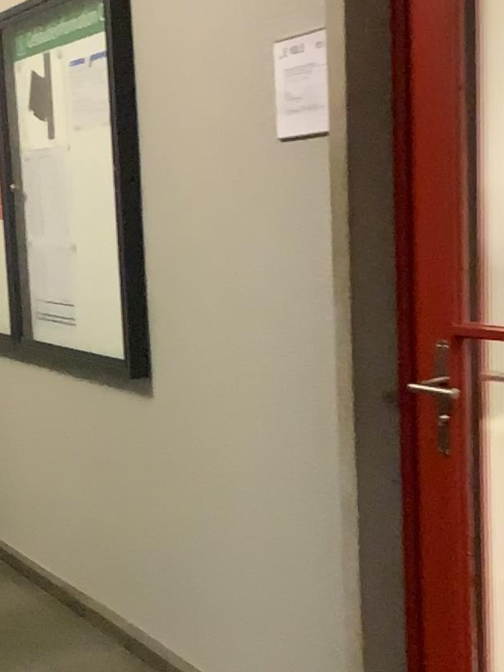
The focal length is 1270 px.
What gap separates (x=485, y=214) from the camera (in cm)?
253

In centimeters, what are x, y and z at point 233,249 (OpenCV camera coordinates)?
(-5, -21, 312)

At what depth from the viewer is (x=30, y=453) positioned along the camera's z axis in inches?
180

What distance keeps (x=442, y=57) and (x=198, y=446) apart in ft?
4.41

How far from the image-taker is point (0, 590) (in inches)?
178

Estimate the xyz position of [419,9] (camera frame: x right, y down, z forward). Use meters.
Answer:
(0.32, -0.62, 2.49)

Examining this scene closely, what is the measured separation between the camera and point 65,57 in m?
3.94

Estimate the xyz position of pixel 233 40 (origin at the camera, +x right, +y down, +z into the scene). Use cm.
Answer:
(-4, -69, 302)

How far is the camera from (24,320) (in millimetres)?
4453

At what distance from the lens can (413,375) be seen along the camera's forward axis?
8.38ft

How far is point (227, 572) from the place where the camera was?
3285 mm

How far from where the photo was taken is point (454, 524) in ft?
8.16

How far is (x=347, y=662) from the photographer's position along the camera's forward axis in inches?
109
